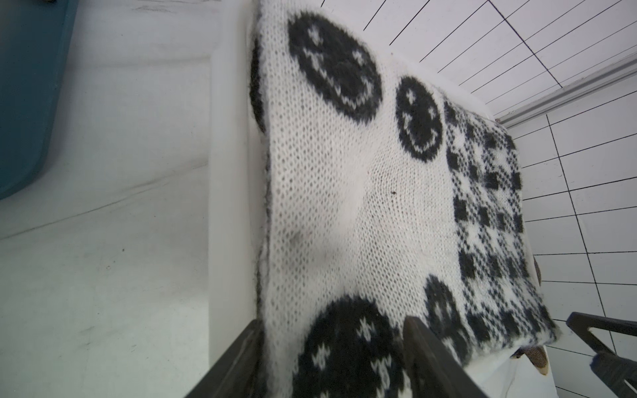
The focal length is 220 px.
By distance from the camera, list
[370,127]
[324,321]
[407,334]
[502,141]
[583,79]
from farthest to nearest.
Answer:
[583,79] → [502,141] → [370,127] → [324,321] → [407,334]

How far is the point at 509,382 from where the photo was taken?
405 mm

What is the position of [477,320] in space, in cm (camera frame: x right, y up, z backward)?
(11.6, -8.6, -16.6)

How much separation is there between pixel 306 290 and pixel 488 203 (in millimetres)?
219

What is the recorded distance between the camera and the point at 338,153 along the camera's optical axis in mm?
115

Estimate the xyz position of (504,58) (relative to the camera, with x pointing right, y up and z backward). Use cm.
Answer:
(36.6, 26.2, -44.7)

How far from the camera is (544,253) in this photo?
0.558 meters

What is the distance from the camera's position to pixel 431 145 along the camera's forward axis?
0.605ft

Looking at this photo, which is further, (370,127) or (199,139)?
(199,139)

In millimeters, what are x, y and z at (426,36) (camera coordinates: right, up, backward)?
(181, 264, -388)

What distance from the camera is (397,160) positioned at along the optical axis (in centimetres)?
15.5

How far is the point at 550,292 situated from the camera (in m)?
0.548

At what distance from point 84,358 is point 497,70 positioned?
711mm

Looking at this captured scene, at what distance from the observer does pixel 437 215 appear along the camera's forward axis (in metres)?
0.173

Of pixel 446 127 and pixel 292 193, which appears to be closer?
pixel 292 193

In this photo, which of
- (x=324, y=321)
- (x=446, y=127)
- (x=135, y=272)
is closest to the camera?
(x=324, y=321)

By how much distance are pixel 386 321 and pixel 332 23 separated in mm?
163

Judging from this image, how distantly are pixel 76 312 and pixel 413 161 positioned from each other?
244mm

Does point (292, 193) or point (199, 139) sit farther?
point (199, 139)

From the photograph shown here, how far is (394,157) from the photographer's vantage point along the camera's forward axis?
153 millimetres

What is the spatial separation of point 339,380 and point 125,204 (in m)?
0.182

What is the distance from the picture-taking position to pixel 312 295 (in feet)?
0.330

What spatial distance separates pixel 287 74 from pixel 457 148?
0.590 ft
